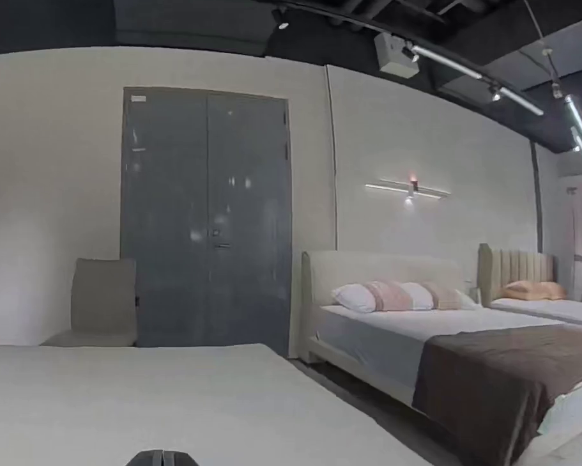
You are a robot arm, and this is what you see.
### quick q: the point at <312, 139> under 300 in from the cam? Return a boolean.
True

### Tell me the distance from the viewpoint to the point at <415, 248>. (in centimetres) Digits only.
371.8

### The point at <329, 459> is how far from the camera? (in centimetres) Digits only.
53.9

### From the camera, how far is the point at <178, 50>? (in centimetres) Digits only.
295.0

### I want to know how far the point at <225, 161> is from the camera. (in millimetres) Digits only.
3029

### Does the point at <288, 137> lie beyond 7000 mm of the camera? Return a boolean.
False

